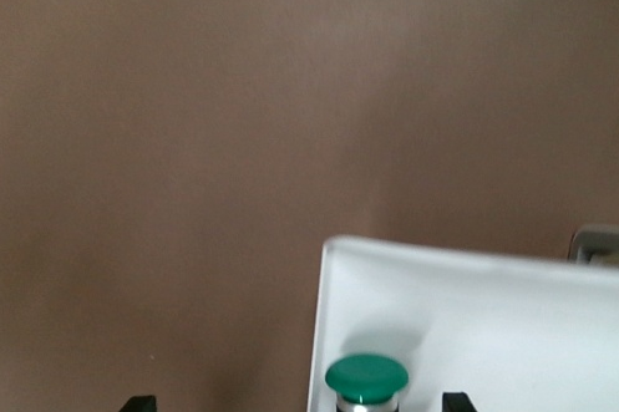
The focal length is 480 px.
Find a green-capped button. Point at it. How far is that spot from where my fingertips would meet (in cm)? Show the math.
Where the fingertips would meet: at (300, 401), depth ≈ 16.4 cm
Green-capped button: at (368, 379), depth ≈ 24.7 cm
Ahead = object depth − fingertip depth = 24.7 − 16.4 = 8.3 cm
Right of the fingertips ≈ 2.9 cm
Down from the fingertips ≈ 1.9 cm
Distance = √(ahead² + right² + down²) = √(8.3² + 2.9² + 1.9²) = 9.0 cm
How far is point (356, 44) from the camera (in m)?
0.304
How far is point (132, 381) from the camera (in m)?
0.325
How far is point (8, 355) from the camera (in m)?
0.324
